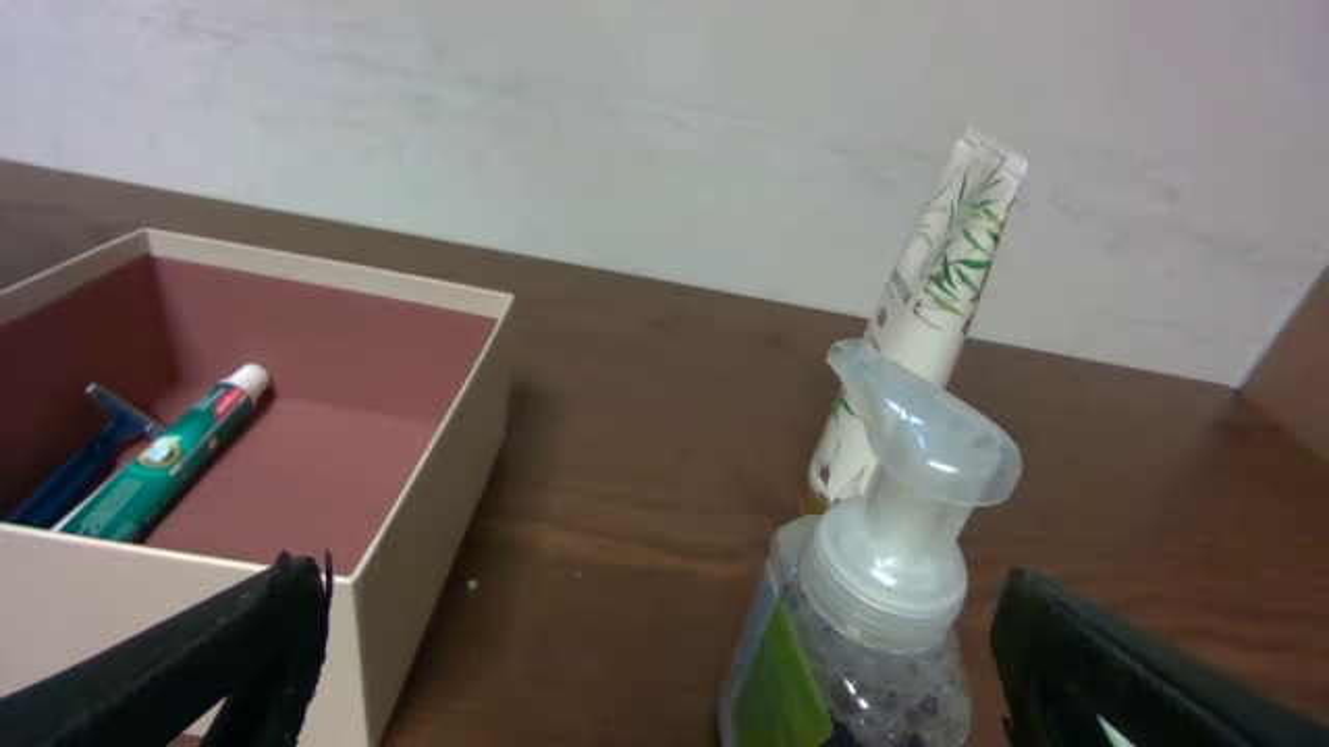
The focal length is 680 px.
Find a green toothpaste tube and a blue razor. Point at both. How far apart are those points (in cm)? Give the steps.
Green toothpaste tube: pixel (136, 496), depth ≈ 28.4 cm
Blue razor: pixel (79, 474), depth ≈ 29.6 cm
Difference in the image plane ≈ 3.5 cm
Depth difference = 29.6 - 28.4 = 1.2 cm
Distance = √(difference in the image plane² + depth difference²) = √(3.5² + 1.2²) = 3.7 cm
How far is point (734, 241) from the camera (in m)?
0.596
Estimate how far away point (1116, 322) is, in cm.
61.3
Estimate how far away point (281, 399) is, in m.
0.379
